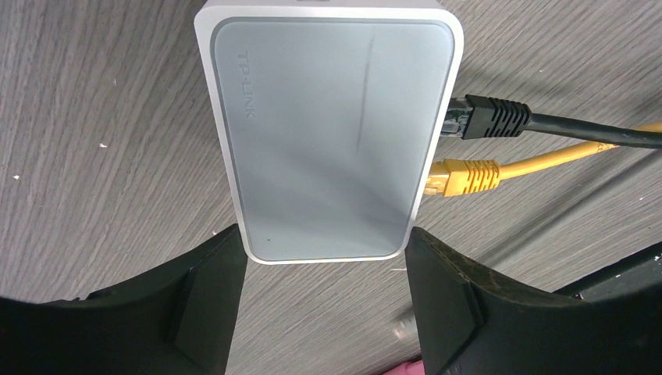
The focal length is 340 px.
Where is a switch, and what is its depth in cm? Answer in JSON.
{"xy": [329, 133], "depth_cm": 10.2}
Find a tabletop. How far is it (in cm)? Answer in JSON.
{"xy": [94, 156], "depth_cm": 16.4}
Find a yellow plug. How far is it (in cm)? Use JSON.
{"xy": [464, 176], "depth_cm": 12.7}
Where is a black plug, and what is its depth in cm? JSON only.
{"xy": [487, 117], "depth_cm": 11.1}
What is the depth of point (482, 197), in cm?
18.1
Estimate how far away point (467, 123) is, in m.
0.113
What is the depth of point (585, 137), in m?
0.120
